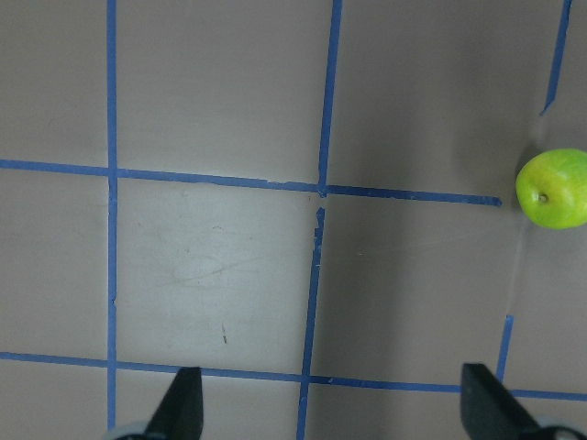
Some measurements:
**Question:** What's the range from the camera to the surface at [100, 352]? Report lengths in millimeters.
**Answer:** ~524 millimeters

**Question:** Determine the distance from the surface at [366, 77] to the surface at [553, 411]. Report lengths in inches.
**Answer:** ~19 inches

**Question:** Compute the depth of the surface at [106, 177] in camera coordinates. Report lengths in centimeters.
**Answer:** ~48 centimeters

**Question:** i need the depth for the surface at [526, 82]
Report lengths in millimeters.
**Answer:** ~463 millimeters

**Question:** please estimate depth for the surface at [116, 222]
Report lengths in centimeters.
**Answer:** ~49 centimeters

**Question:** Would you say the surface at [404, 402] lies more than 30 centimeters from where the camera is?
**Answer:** yes

